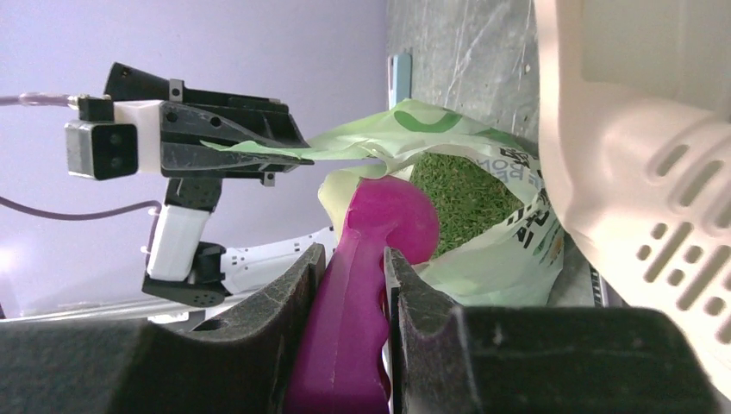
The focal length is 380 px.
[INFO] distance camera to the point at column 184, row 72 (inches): 29.5
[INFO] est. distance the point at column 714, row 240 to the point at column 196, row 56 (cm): 83.6
